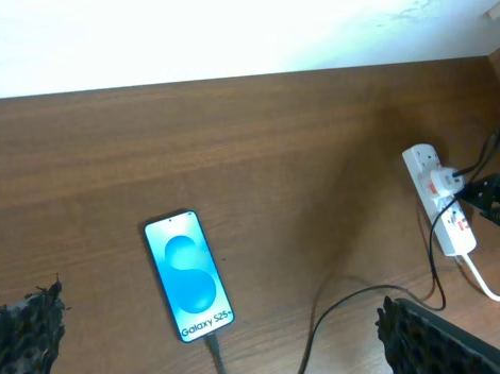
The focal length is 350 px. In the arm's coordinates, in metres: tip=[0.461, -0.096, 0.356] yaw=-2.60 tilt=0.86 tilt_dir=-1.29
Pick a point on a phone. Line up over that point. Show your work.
Phone: pixel (202, 313)
Where the gripper would land: (138, 321)
Offset right in the image ≈ 0.078 m
Offset up in the image ≈ 0.010 m
Image right, in the arm's axes = (cos(yaw), sin(yaw)) = (cos(-2.60), sin(-2.60)) = (-0.857, -0.516)
Image up, in the arm's axes = (-sin(yaw), cos(yaw)) = (0.516, -0.857)
Move = offset right × image right + offset up × image up = 0.078 × (-0.857, -0.516) + 0.010 × (0.516, -0.857) = (-0.062, -0.049) m
Goal = tip + move = (0.461, -0.096) + (-0.062, -0.049) = (0.399, -0.145) m
Distance to move = √((-0.062)² + (-0.049)²) = 0.079 m
Already lined up (within 0.02 m)? 0.079 ≥ 0.02, so no
